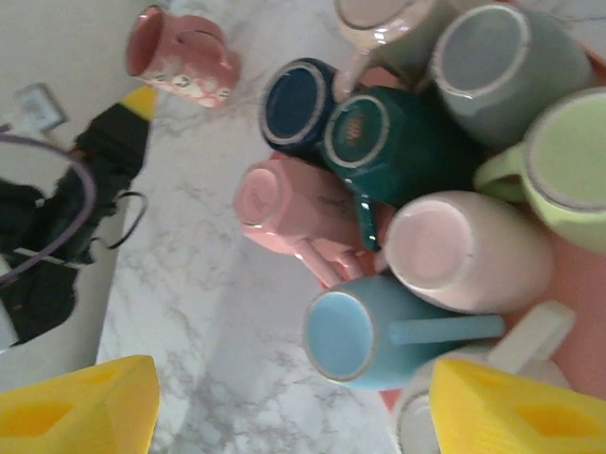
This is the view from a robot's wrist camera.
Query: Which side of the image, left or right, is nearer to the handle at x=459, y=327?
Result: right
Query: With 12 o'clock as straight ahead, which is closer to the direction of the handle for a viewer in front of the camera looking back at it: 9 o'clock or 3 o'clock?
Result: 9 o'clock
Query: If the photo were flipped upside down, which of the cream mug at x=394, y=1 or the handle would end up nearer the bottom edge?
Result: the cream mug
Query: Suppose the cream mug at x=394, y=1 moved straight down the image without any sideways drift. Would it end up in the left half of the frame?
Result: no
